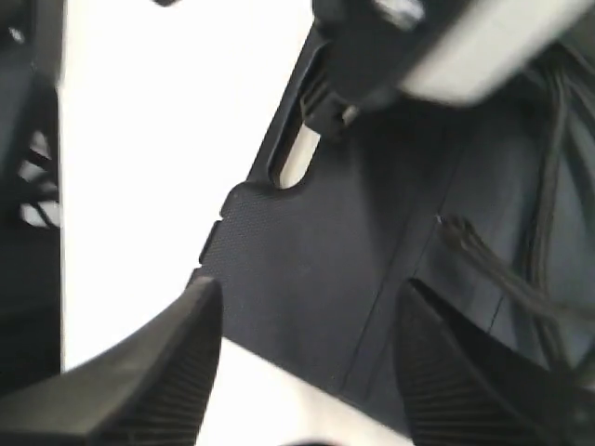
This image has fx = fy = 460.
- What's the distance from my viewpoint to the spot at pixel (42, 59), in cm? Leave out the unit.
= 38.9
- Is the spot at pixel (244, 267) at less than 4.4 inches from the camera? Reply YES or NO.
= NO
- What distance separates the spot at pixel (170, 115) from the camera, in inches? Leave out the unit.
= 13.5
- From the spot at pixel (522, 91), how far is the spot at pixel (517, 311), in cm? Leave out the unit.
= 10.2
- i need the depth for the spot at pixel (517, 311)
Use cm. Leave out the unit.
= 20.1
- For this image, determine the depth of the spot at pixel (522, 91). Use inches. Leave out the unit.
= 8.6
